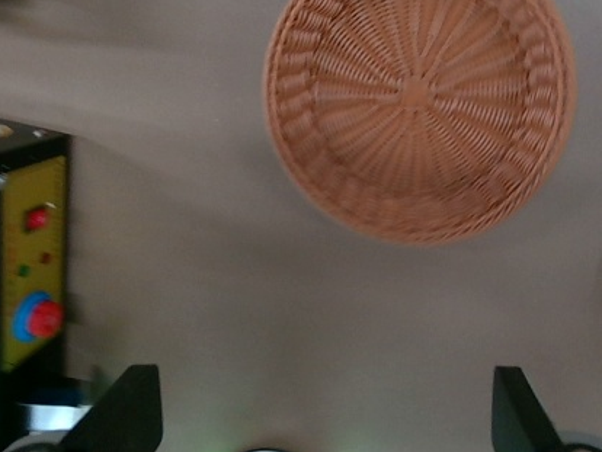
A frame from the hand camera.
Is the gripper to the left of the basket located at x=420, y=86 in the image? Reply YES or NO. YES
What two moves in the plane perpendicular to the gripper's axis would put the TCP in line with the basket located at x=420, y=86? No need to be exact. right: 6 centimeters, up: 9 centimeters
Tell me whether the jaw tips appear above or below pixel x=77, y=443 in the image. above
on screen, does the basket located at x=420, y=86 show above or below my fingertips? above
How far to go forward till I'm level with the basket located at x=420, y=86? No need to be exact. 43 centimeters
